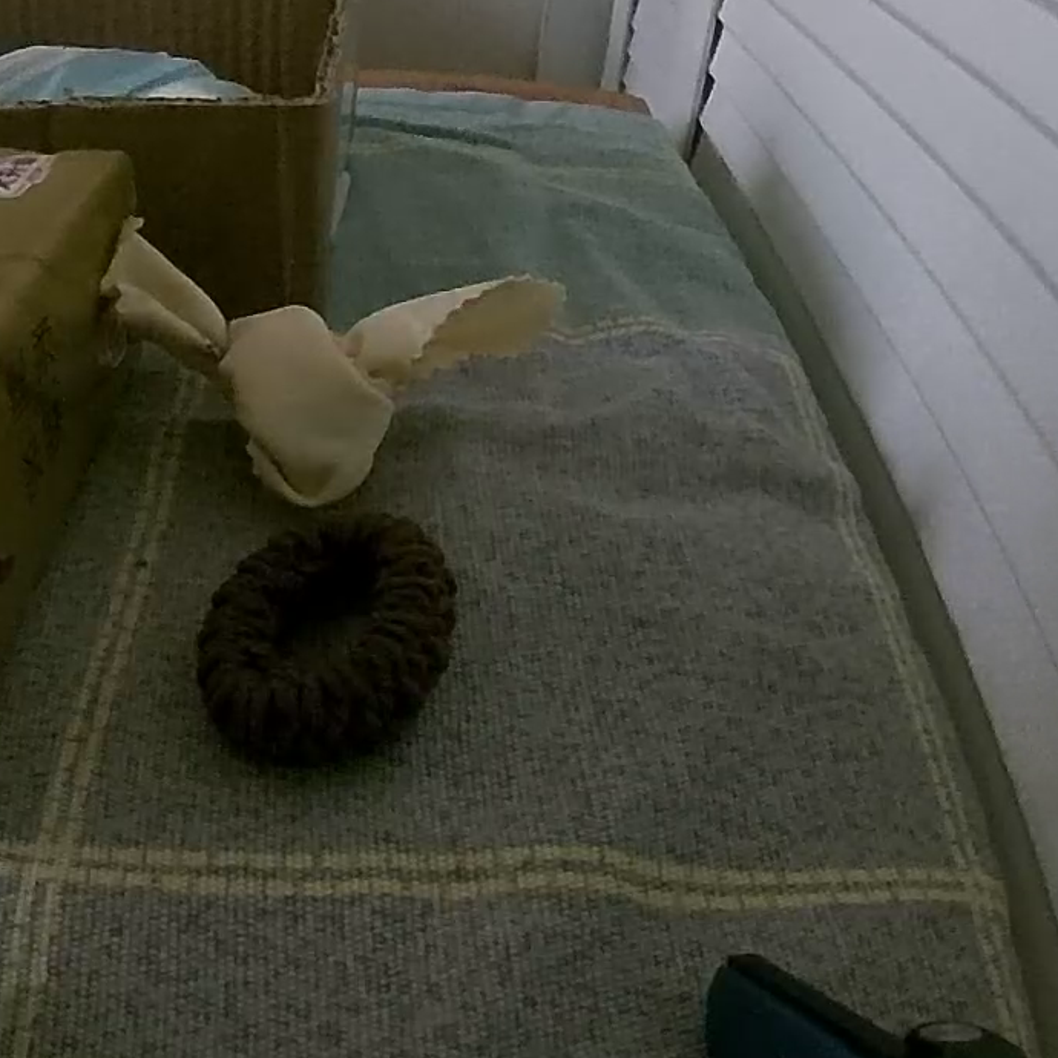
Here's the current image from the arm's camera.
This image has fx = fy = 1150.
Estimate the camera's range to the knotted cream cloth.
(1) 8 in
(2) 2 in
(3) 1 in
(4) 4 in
1
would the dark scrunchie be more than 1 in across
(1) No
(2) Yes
2
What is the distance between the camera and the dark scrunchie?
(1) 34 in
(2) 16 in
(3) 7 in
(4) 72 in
3
